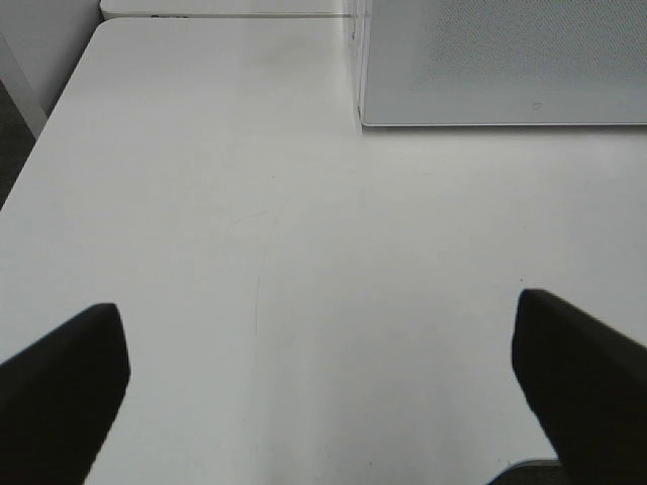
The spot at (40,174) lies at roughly 50.5 centimetres from the camera.
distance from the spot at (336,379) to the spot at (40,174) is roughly 36.3 centimetres
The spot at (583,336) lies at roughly 9.4 centimetres from the camera.
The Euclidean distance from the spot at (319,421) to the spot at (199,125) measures 34.8 centimetres.
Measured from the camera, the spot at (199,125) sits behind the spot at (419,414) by 20.6 centimetres.
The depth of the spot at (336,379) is 36.5 centimetres.
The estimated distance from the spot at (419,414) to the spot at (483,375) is 5.8 centimetres.
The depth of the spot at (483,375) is 36.6 centimetres.
